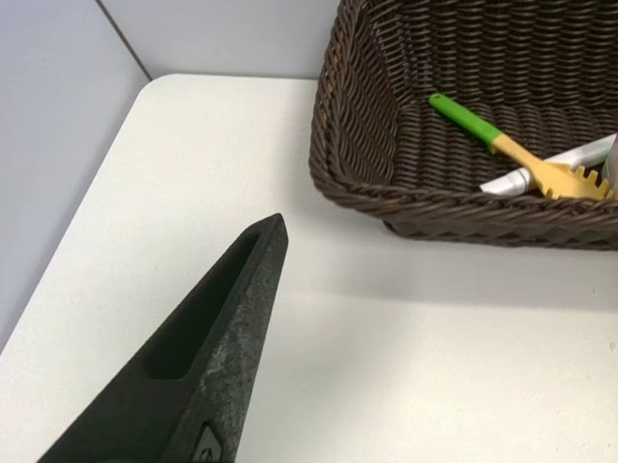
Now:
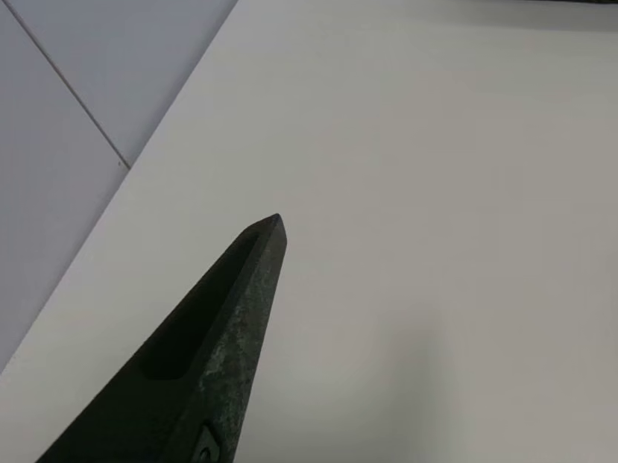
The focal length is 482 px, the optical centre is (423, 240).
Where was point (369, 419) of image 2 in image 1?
out of view
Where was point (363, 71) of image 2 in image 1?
hidden
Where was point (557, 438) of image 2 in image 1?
out of view
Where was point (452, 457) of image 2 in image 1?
out of view
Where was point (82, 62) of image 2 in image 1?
out of view
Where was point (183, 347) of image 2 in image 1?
on the gripper
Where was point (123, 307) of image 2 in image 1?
out of view
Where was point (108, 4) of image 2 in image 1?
out of view
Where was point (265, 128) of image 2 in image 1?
out of view
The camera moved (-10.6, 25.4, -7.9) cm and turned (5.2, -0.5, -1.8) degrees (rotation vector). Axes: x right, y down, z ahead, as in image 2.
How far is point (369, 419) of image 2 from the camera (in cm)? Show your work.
In image 1: out of view, so can't triangulate
Depth: about 24.2 cm
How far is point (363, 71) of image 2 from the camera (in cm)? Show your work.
In image 1: hidden, so can't triangulate
Depth: about 39.4 cm
